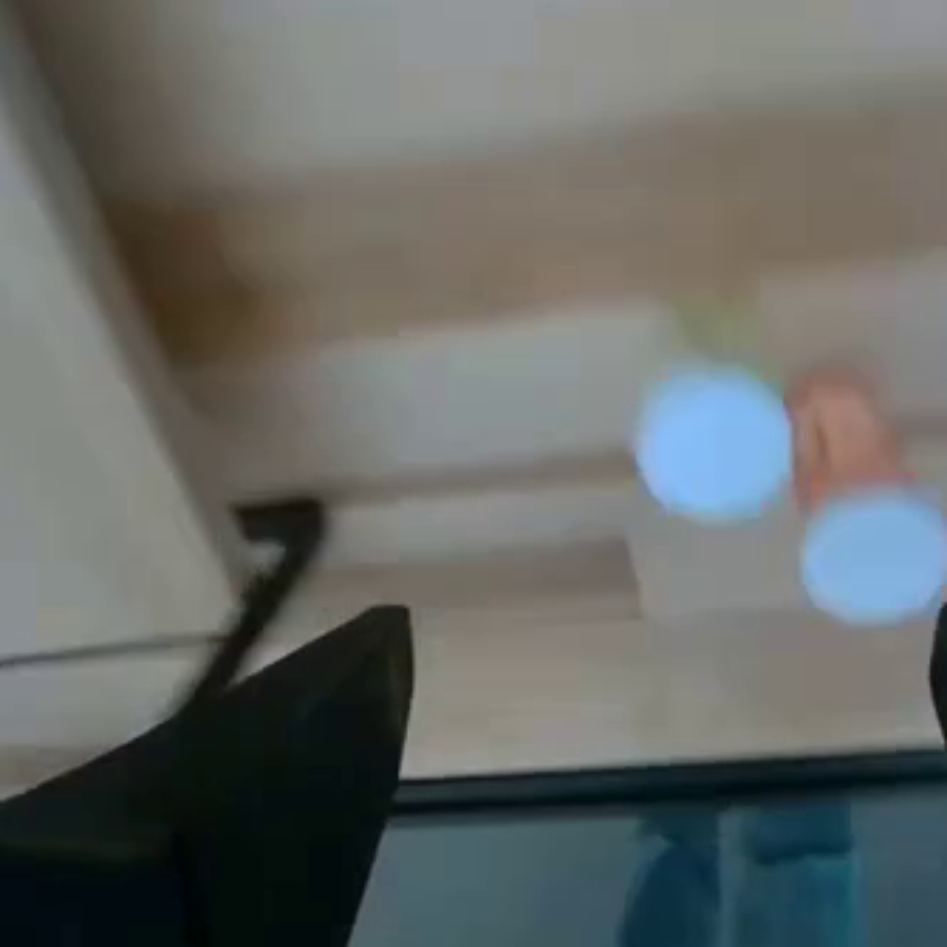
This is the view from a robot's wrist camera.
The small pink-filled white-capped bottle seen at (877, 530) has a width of two centimetres.
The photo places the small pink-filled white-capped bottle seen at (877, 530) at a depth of sixteen centimetres.
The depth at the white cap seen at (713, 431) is sixteen centimetres.
